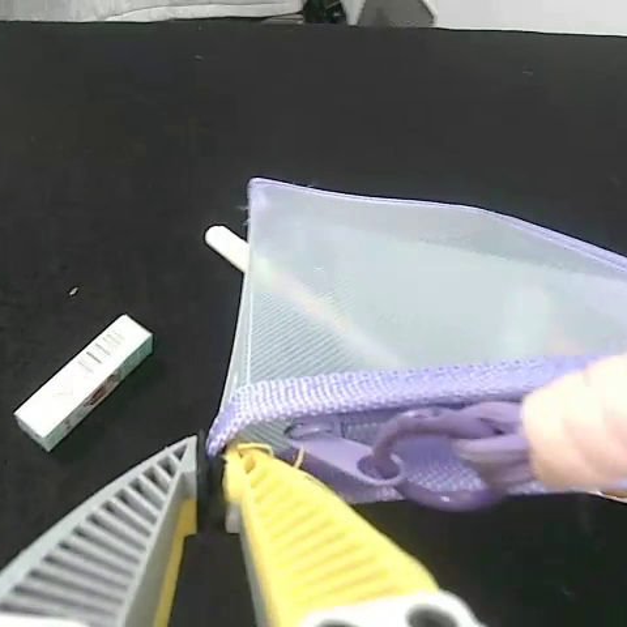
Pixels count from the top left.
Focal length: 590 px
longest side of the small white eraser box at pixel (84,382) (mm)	59
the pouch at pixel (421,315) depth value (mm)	253
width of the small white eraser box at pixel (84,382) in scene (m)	0.021
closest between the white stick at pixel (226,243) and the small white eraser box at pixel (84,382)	small white eraser box
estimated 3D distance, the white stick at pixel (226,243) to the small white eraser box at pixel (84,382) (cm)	9.9
